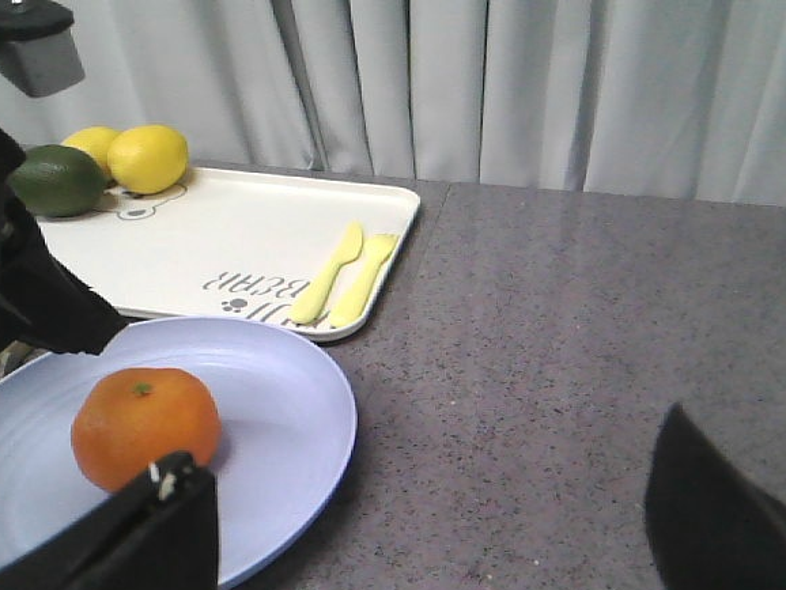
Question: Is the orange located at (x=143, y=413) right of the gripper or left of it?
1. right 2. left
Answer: 2

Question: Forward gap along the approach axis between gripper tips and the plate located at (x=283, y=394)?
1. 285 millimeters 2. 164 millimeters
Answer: 1

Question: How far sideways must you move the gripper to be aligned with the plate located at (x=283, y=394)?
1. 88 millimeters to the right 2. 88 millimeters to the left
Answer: 2

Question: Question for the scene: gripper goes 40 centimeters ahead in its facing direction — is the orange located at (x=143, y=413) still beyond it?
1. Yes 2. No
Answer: 2

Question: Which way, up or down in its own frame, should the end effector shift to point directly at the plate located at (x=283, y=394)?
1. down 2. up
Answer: 1

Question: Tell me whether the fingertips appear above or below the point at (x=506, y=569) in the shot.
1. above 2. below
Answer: 1

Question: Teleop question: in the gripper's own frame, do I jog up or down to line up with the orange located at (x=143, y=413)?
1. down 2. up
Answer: 1

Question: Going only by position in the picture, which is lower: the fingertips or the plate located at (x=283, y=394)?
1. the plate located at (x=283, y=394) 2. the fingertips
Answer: 2

